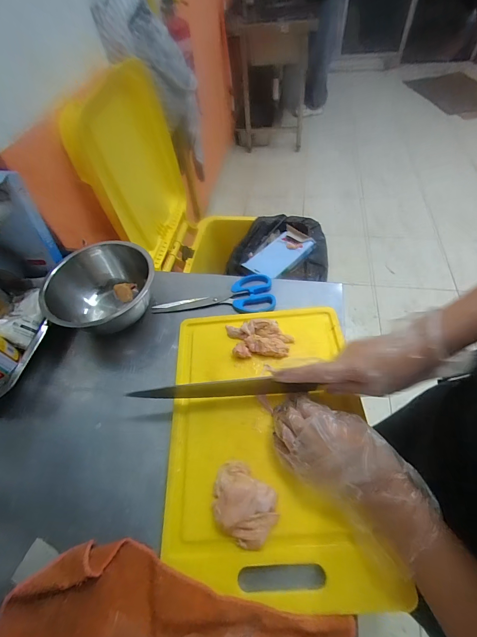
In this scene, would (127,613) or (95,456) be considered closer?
(127,613)

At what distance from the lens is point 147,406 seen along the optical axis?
0.412m

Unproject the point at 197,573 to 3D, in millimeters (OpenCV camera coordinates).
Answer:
(-41, 256, 298)

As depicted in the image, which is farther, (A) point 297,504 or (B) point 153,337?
(B) point 153,337

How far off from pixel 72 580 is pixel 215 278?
1.407ft

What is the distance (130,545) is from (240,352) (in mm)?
251

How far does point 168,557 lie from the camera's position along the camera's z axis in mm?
306

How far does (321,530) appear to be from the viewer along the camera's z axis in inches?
12.15

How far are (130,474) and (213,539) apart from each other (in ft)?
0.417

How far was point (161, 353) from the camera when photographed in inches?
18.35

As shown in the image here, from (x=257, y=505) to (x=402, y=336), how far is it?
0.773 feet

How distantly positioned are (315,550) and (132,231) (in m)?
0.796

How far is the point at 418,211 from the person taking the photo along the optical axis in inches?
74.83

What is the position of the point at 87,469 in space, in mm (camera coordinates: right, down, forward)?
(-192, 192, 379)

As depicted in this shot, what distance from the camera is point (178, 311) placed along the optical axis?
507 mm

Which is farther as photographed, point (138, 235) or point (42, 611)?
point (138, 235)

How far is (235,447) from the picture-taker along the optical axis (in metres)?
0.366

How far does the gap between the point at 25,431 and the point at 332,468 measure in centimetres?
41.4

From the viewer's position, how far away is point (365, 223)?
203.7cm

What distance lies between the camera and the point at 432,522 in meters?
0.258

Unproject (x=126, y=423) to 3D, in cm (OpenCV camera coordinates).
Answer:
(-15.3, 14.2, 40.4)

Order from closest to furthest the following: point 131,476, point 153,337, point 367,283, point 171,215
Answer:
point 131,476 < point 153,337 < point 171,215 < point 367,283

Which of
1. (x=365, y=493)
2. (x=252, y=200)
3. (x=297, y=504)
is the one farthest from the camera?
(x=252, y=200)
